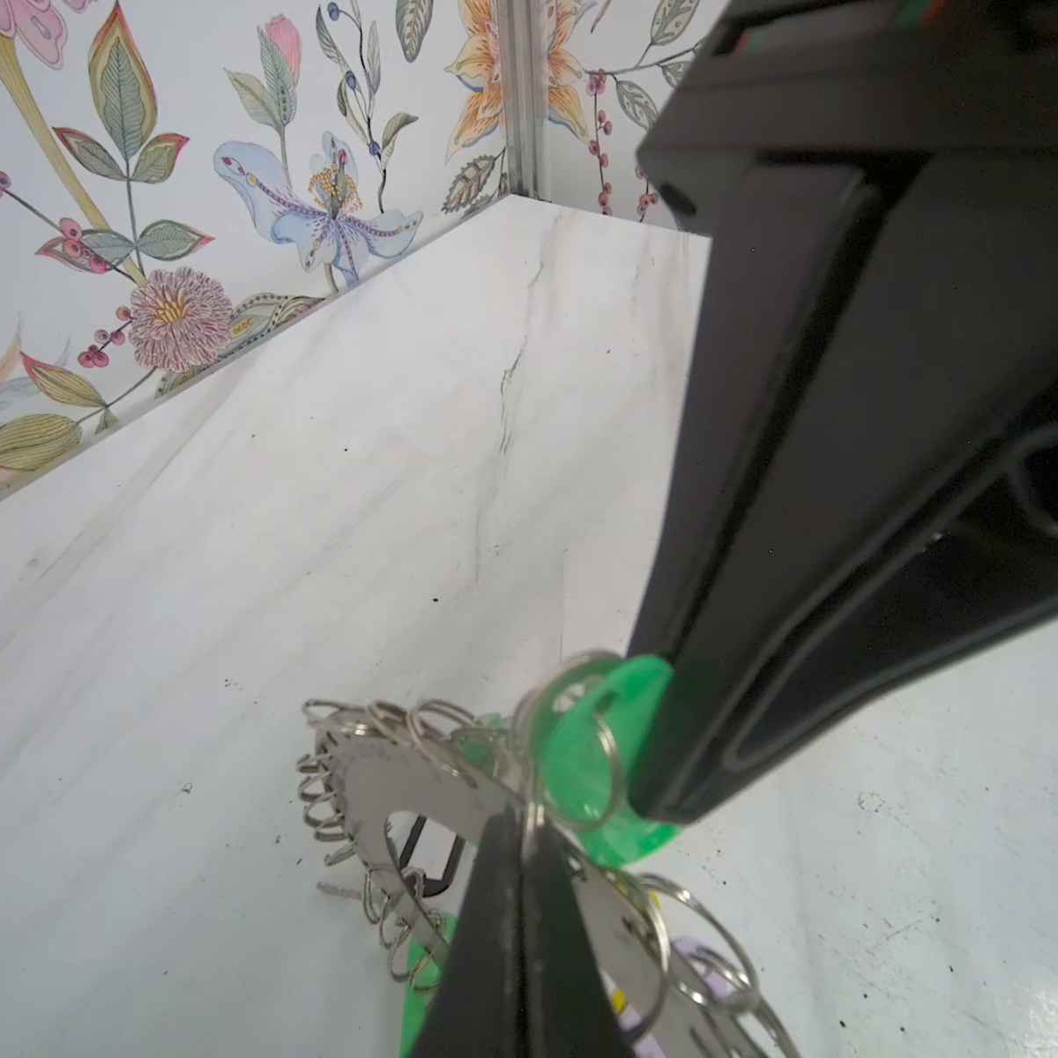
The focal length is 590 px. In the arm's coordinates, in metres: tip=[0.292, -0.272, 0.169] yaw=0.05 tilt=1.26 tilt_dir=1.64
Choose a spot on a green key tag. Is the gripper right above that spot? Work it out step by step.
Green key tag: pixel (625, 696)
Spot straight below the gripper: (547, 1023)
Error right in the image ≈ 0.017 m
Error up in the image ≈ 0.007 m
Image right, in the arm's axes = (cos(yaw), sin(yaw)) = (cos(0.05), sin(0.05)) = (0.999, 0.050)
Image up, in the arm's axes = (-sin(yaw), cos(yaw)) = (-0.050, 0.999)
Move = error right · image right + error up · image up = 0.017 · (0.999, 0.050) + 0.007 · (-0.050, 0.999) = (0.017, 0.008) m
Goal = tip + move = (0.292, -0.272) + (0.017, 0.008) = (0.309, -0.264) m
Distance to move = √(0.017² + 0.008²) = 0.019 m
Lined up (within 0.02 m)? 0.019 < 0.02, so yes
